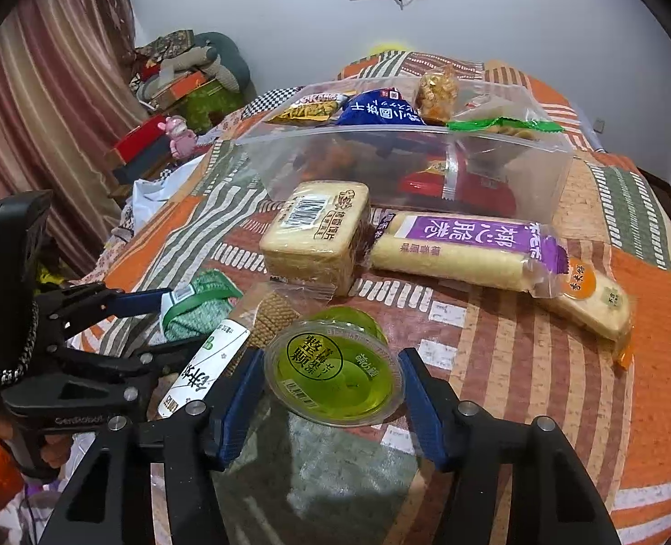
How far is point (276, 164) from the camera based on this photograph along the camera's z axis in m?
0.217

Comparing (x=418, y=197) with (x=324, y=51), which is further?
(x=324, y=51)

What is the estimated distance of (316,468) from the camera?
101mm

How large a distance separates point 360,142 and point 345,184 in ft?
0.104

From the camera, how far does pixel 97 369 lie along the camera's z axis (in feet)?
0.312

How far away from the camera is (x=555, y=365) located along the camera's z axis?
105mm

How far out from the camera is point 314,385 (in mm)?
104

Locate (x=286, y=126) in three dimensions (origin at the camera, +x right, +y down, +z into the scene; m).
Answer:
(-0.045, -0.138, 0.237)

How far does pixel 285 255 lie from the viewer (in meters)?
0.155

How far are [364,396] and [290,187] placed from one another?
189 mm

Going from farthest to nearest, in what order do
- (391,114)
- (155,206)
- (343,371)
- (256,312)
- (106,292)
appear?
1. (155,206)
2. (391,114)
3. (106,292)
4. (256,312)
5. (343,371)

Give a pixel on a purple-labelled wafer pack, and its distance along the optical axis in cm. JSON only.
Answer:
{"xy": [465, 248], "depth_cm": 13.4}

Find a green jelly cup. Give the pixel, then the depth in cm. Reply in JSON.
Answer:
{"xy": [335, 368], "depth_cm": 10.2}

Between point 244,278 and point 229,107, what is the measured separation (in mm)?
1651

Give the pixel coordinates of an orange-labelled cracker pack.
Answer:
(596, 297)

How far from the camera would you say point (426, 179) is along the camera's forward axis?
0.181m

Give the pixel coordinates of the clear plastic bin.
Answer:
[541,184]

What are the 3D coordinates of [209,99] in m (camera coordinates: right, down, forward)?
(-0.700, -0.989, 1.249)

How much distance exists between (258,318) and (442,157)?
146 millimetres

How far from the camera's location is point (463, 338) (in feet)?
0.422

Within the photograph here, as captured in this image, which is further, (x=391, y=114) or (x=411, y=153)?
(x=391, y=114)
